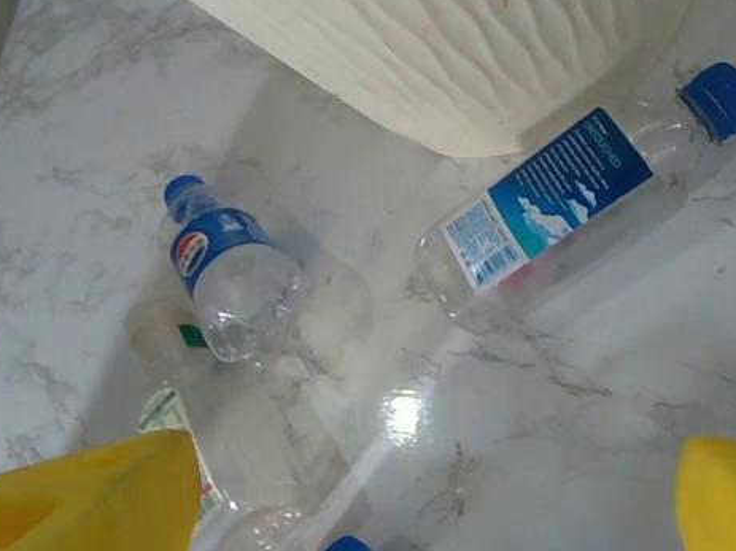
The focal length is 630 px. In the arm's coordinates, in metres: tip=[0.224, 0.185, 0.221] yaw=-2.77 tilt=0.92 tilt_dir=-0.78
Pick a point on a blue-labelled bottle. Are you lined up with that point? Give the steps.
Blue-labelled bottle: pixel (569, 191)
Spot straight below the gripper: (669, 474)
Error right in the image ≈ -0.017 m
Error up in the image ≈ 0.112 m
Image right, in the arm's axes = (cos(yaw), sin(yaw)) = (cos(-2.77), sin(-2.77)) = (-0.932, -0.363)
Image up, in the arm's axes = (-sin(yaw), cos(yaw)) = (0.363, -0.932)
Move = error right · image right + error up · image up = -0.017 · (-0.932, -0.363) + 0.112 · (0.363, -0.932) = (0.056, -0.098) m
Target = tip + move = (0.224, 0.185) + (0.056, -0.098) = (0.280, 0.087) m
Distance to move = √(0.056² + (-0.098)²) = 0.113 m
Lined up (within 0.02 m)? 0.113 ≥ 0.02, so no
